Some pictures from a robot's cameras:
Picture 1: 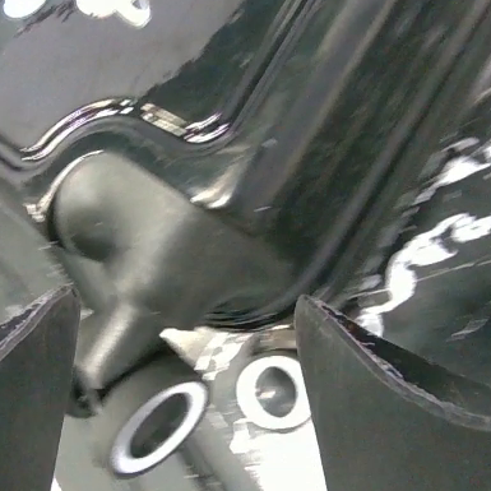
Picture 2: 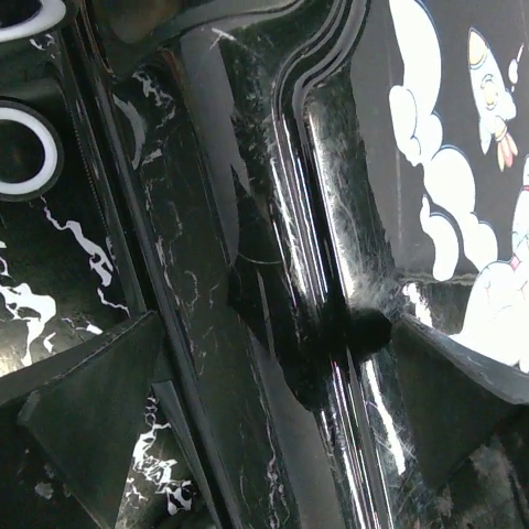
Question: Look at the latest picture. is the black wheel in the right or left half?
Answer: Left

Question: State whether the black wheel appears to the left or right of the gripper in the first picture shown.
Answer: Left

